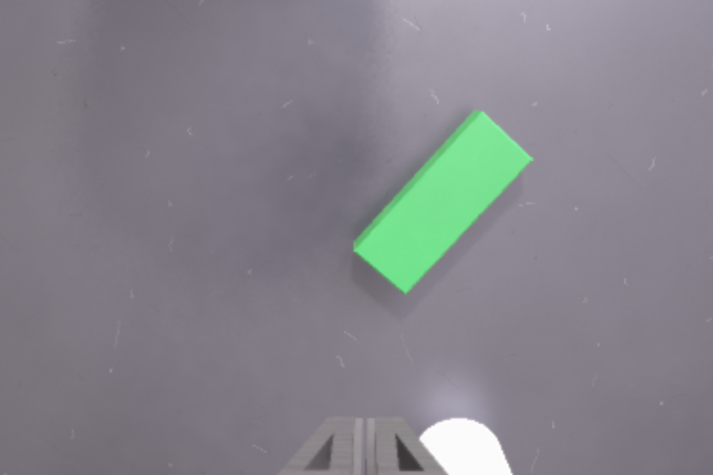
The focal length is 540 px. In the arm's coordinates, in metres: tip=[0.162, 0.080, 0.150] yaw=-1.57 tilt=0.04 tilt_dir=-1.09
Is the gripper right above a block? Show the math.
Block: pixel (441, 201)
Where the gripper would land: (356, 273)
Gap right in the image: about 0.027 m
Gap up in the image: about 0.028 m
Image right, in the arm's axes = (cos(yaw), sin(yaw)) = (cos(-1.57), sin(-1.57)) = (0.001, -1.000)
Image up, in the arm's axes = (-sin(yaw), cos(yaw)) = (1.000, 0.001)
Move = gap right * image right + gap up * image up = 0.027 * (0.001, -1.000) + 0.028 * (1.000, 0.001) = (0.028, -0.027) m
Goal = tip + move = (0.162, 0.080) + (0.028, -0.027) = (0.190, 0.053) m
Distance to move = sqrt(0.028^2 + (-0.027)^2) = 0.039 m
Lined up (within 0.02 m)? 0.039 >= 0.02, so no
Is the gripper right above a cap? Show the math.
Cap: pixel (477, 470)
Where the gripper would land: (356, 273)
Gap right in the image: about 0.039 m
Gap up in the image: about -0.058 m
Image right, in the arm's axes = (cos(yaw), sin(yaw)) = (cos(-1.57), sin(-1.57)) = (0.001, -1.000)
Image up, in the arm's axes = (-sin(yaw), cos(yaw)) = (1.000, 0.001)
Move = gap right * image right + gap up * image up = 0.039 * (0.001, -1.000) + (-0.058) * (1.000, 0.001) = (-0.058, -0.039) m
Goal = tip + move = (0.162, 0.080) + (-0.058, -0.039) = (0.104, 0.041) m
Distance to move = sqrt((-0.058)^2 + (-0.039)^2) = 0.070 m
Lined up (within 0.02 m)? 0.070 >= 0.02, so no
